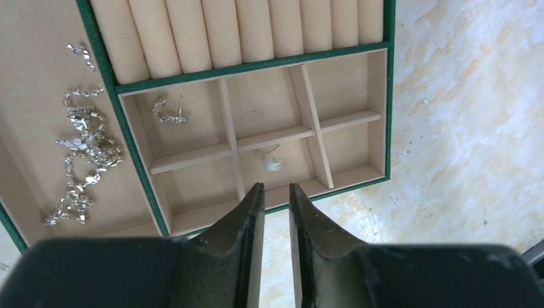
[request] If y counts upward from the bottom of the image, does min(y of the rolls seen at (238, 31), y of the small pale stud seen at (273, 161)) equal the y of the rolls seen at (238, 31)?
[reply] no
[request] Splitting the picture with one vertical line so the small pale stud seen at (273, 161) and the earring seen at (179, 120) land on different sides, which side gets the small pale stud seen at (273, 161): right or left?
[reply] right
[request] After the earring seen at (179, 120) and the small pale stud seen at (273, 161) trade places, the small pale stud seen at (273, 161) ends up on which side of where it started in the image, right or left?
[reply] left
